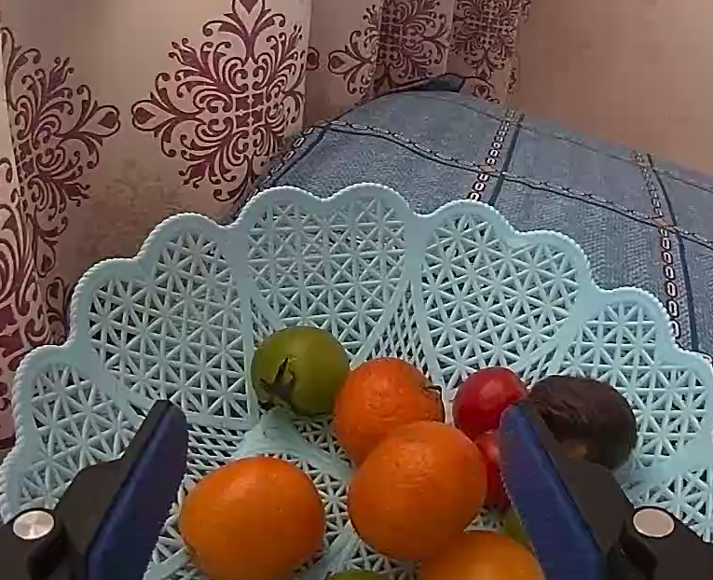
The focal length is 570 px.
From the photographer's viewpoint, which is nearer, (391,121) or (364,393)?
(364,393)

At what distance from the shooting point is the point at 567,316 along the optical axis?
21.9 cm

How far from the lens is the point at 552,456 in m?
0.096

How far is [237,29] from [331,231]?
0.155 meters

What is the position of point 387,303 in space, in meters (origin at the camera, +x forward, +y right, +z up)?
(0.239, 0.013, -0.006)

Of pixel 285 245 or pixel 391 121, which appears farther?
pixel 391 121

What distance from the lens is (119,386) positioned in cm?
17.3

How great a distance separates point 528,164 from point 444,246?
196 millimetres

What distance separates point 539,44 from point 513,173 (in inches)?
30.86

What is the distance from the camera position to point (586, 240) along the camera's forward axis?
320 millimetres

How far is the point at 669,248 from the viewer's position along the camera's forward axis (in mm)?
327

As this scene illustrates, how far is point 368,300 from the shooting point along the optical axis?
0.781ft

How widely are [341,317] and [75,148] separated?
200mm

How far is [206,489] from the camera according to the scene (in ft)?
0.486

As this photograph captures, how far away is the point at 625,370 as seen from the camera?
0.647 ft

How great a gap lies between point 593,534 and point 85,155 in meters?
0.334

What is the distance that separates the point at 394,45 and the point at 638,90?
674mm

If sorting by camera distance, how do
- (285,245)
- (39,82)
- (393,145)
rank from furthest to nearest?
1. (393,145)
2. (39,82)
3. (285,245)

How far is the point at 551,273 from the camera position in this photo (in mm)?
224

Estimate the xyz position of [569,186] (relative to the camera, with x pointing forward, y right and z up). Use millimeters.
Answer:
(373, 148, 70)

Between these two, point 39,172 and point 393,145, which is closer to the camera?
point 39,172

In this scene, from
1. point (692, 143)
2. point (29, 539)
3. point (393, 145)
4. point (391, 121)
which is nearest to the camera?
point (29, 539)

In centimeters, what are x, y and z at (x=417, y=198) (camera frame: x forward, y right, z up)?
(33.9, 3.6, 5.5)
